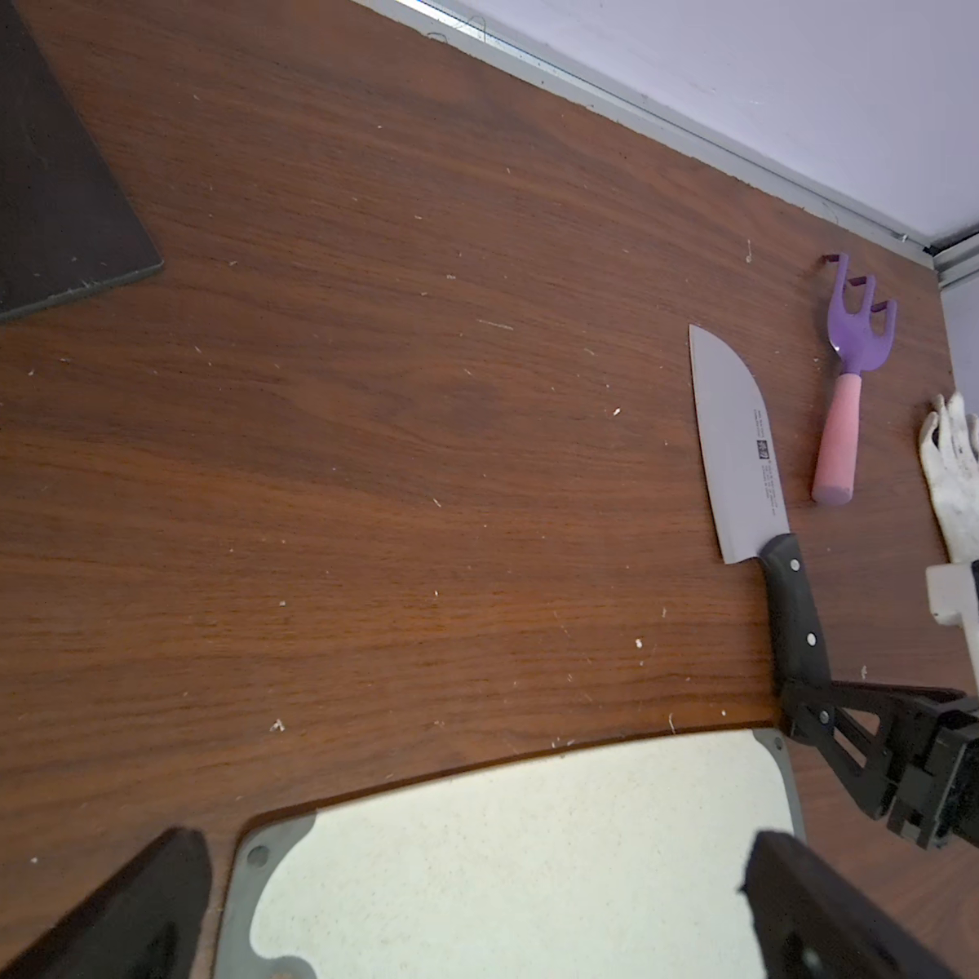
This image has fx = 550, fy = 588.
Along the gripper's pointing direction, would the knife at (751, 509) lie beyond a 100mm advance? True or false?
True

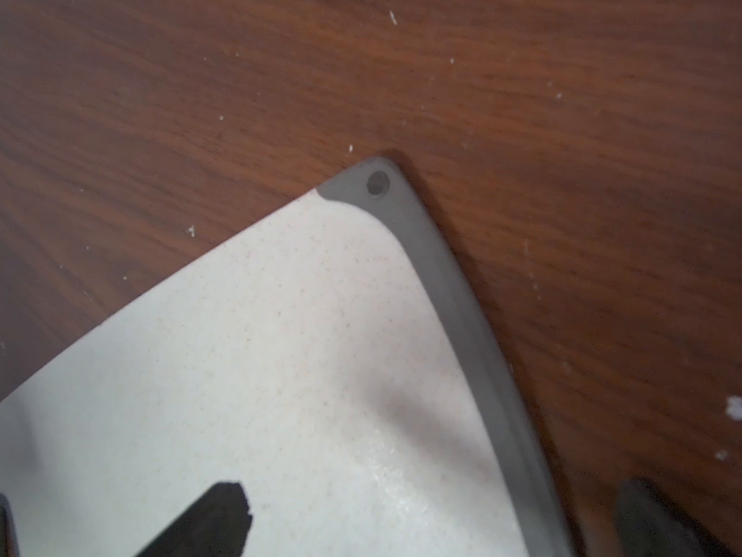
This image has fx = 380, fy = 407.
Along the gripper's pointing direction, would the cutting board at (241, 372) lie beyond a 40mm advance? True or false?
True

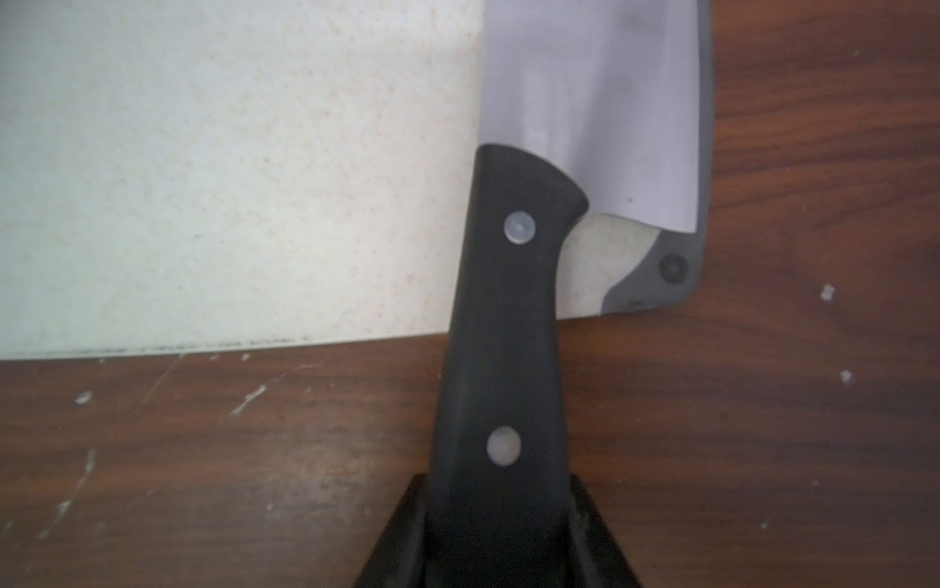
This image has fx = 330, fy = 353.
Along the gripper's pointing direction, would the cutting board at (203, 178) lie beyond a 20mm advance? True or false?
True

